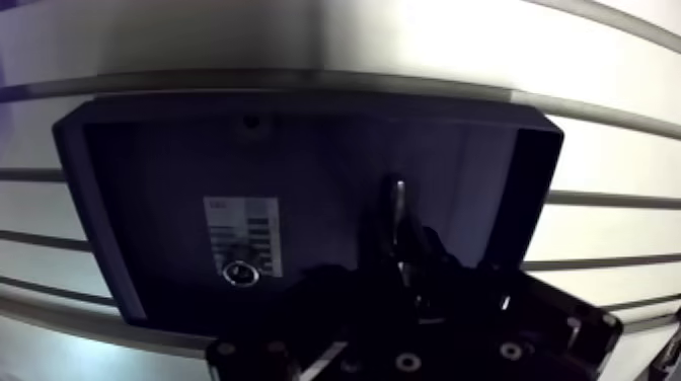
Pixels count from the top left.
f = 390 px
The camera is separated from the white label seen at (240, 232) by 0.187 m.
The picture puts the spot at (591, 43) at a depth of 0.140 m.
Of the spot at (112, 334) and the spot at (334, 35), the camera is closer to the spot at (334, 35).
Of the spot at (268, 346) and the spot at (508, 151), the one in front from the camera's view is the spot at (268, 346).
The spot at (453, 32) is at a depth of 0.143 m.
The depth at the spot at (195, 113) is 0.133 m.
